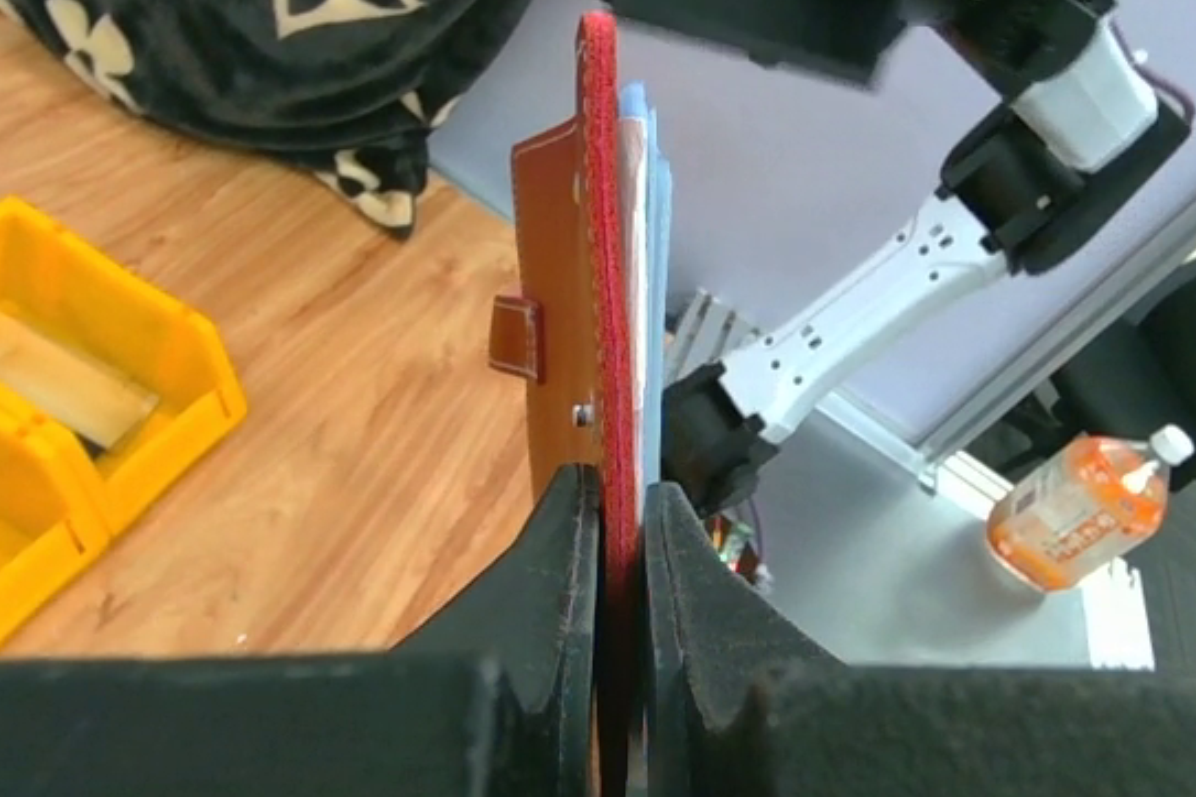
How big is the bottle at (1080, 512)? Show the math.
True size ≈ 20.5 cm
Endpoints: (1008, 569), (1183, 432)
Apparent size = √((1183 - 1008)² + (569 - 432)²) = 222 px
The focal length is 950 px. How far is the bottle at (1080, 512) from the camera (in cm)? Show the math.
Distance from the camera = focal length × true size / apparent size = 950 × 20.5 / 222 = 87.7 cm
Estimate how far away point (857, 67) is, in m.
0.235
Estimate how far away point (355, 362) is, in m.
0.706
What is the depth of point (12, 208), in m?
0.549
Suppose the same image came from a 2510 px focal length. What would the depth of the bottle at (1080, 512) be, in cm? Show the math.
Distance from the camera = focal length × true size / apparent size = 2510 × 20.5 / 222 = 231.8 cm
